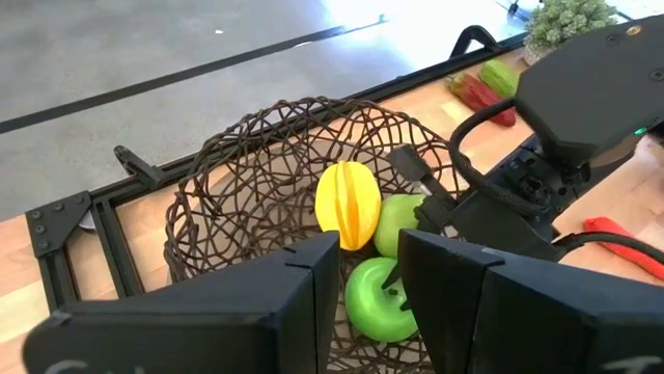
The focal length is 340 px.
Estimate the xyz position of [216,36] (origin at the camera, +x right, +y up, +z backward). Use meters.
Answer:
(-0.698, 0.901, -1.979)

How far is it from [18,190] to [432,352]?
169.9cm

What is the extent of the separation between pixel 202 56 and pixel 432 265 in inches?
81.83

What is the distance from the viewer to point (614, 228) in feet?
1.508

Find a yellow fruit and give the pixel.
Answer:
[349,204]

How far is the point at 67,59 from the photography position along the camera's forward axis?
168.6 cm

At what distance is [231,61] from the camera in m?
1.876

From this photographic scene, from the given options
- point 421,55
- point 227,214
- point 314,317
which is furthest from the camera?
point 421,55

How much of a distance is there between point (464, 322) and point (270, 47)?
215.8 cm

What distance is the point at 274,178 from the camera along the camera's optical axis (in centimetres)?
44.0

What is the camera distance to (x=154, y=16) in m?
1.999

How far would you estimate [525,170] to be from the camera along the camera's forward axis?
22.7 centimetres

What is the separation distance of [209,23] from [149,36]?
0.355 m

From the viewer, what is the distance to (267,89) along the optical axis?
1796 millimetres

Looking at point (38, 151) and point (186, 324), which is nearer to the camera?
point (186, 324)

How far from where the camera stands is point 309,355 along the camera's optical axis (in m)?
0.061

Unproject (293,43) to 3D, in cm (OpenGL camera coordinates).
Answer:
(-25.2, 89.6, -205.7)

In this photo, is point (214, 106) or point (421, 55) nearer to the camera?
point (214, 106)
